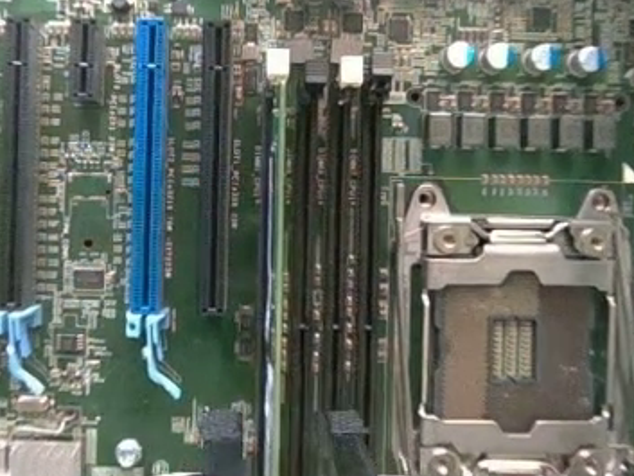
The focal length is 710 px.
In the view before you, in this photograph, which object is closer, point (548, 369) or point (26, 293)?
point (26, 293)

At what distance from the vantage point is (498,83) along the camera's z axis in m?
0.23

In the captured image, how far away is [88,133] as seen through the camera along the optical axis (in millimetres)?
218

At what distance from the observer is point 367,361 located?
23.0 centimetres

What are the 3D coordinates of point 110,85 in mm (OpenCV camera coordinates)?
(-66, -49, 217)

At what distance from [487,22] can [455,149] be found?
43mm

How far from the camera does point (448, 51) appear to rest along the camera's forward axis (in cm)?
22.0

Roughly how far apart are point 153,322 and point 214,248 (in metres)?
0.03

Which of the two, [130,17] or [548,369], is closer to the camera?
[130,17]

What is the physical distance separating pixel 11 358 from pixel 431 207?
137 millimetres

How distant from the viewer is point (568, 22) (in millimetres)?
231

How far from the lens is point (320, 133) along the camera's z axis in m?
0.22

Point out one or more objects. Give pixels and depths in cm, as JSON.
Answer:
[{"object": "empty processor socket", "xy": [518, 342], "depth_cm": 23.5}]

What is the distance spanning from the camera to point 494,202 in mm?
233

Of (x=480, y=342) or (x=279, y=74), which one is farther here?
(x=480, y=342)

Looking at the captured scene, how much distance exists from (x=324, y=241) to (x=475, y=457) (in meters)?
0.08

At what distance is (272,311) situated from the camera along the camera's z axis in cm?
22.2

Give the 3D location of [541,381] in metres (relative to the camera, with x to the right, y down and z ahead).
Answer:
(0.070, 0.045, 0.237)
